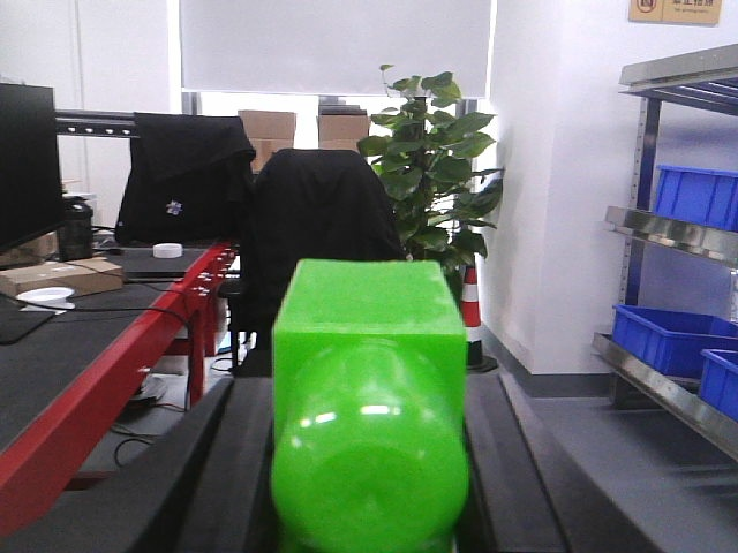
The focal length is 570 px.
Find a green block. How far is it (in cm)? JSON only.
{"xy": [370, 472], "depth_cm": 7.7}
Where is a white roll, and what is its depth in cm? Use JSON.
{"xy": [167, 250], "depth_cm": 174.9}
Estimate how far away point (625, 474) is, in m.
1.97
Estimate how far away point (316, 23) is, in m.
3.05
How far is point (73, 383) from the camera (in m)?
0.88
